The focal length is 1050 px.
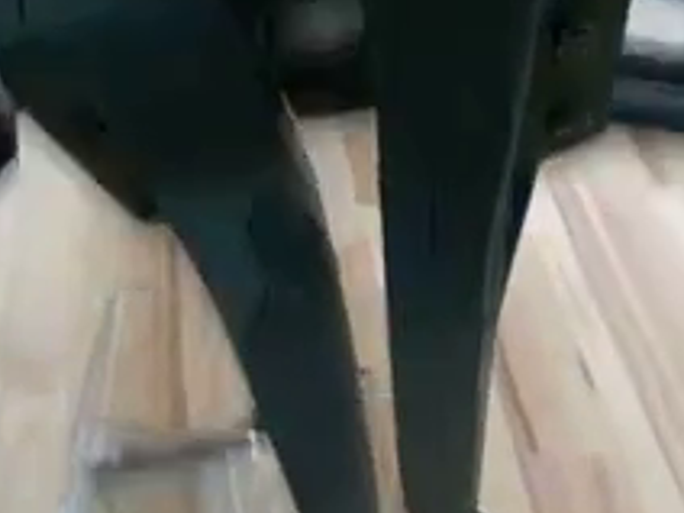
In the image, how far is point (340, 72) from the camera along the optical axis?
0.492ft

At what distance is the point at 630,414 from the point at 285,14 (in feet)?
1.195

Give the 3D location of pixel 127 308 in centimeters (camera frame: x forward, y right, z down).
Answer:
(43.3, -9.0, 2.2)

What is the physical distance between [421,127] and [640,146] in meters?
0.548

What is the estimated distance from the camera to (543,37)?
12.8 cm

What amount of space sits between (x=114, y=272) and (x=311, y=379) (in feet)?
1.111

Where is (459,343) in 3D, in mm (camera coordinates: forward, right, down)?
(117, 13, 10)

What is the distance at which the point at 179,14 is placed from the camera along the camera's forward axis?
122 millimetres

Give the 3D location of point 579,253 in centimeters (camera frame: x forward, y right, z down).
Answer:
(54.5, 12.0, 0.0)

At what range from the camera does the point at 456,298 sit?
11.8cm

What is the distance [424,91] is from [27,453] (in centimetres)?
28.8

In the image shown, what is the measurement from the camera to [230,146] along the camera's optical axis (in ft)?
0.409

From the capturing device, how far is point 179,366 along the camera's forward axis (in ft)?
1.365

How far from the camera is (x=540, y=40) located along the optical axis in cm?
12.9

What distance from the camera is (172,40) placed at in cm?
12.3

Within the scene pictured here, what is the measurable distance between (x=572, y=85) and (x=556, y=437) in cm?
32.2

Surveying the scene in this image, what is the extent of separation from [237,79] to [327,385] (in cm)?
3.7

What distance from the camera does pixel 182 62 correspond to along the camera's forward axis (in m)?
0.123
